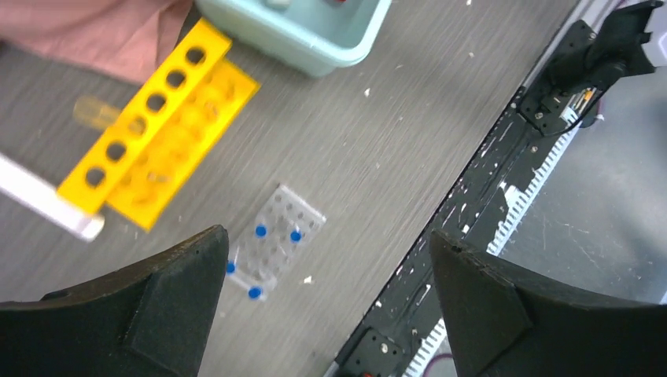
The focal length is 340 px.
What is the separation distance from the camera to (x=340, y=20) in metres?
0.476

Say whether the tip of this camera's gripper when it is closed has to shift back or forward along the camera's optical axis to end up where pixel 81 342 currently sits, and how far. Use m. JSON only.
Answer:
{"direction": "back", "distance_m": 0.087}

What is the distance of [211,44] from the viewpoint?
356 mm

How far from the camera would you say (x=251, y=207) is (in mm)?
455

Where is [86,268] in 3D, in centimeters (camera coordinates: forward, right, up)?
(41.2, -30.1, -9.5)

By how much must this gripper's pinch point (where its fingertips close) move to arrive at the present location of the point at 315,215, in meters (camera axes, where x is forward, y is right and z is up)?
(0.317, -0.021, -0.016)

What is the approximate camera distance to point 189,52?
1.184 feet

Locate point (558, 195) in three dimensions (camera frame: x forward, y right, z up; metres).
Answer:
(0.564, 0.376, -0.009)

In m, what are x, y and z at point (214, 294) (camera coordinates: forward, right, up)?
(0.131, -0.046, -0.040)

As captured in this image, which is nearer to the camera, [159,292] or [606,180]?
[159,292]

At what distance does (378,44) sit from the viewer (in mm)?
493

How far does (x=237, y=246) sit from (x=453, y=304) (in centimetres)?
37.2

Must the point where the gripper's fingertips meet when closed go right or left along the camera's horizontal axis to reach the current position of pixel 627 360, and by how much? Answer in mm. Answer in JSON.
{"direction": "right", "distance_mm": 49}

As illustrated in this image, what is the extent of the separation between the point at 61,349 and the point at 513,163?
59.5cm

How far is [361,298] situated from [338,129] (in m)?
0.245

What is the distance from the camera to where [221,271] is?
0.140 meters

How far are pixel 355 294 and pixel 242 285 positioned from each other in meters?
0.159

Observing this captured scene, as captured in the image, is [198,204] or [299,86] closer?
[198,204]

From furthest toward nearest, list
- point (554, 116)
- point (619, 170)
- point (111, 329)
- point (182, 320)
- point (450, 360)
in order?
point (619, 170)
point (554, 116)
point (450, 360)
point (182, 320)
point (111, 329)

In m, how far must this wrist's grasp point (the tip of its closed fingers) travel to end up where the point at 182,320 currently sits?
0.067

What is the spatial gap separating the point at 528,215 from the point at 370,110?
31.5cm

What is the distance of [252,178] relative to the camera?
0.456 metres

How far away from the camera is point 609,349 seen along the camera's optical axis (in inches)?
2.15

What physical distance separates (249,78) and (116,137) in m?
0.177

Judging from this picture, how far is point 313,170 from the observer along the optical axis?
0.474m

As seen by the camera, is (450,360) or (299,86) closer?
(299,86)

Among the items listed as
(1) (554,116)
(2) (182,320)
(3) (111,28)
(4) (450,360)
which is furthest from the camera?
(1) (554,116)
